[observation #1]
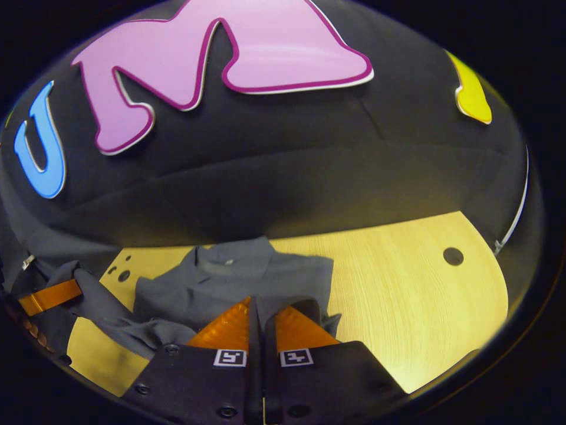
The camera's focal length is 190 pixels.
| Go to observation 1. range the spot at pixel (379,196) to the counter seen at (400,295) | 20.2 cm |
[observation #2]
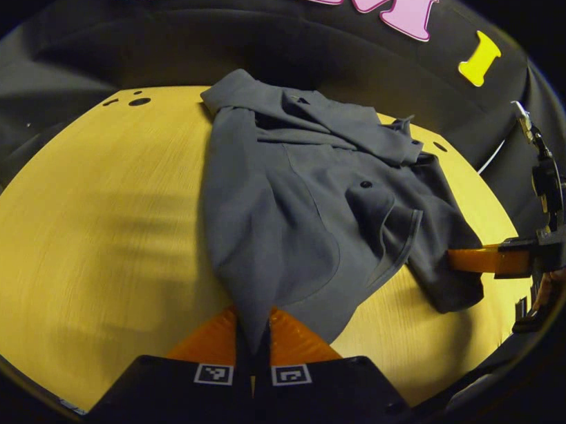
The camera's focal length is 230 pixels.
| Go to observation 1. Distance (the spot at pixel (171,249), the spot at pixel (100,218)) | 23.3 cm |
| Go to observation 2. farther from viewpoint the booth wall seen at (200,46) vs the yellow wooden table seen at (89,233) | the booth wall |
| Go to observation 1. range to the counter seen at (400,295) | 25.2 cm |
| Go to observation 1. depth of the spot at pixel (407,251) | 32.5 cm |
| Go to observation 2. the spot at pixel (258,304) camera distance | 12.8 cm |
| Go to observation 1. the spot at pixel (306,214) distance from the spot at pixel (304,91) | 23.6 cm |
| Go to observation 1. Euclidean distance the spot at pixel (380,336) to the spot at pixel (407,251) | 20.2 cm |
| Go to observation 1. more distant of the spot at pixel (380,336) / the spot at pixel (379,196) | the spot at pixel (379,196) |
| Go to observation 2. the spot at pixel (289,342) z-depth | 9.3 cm |
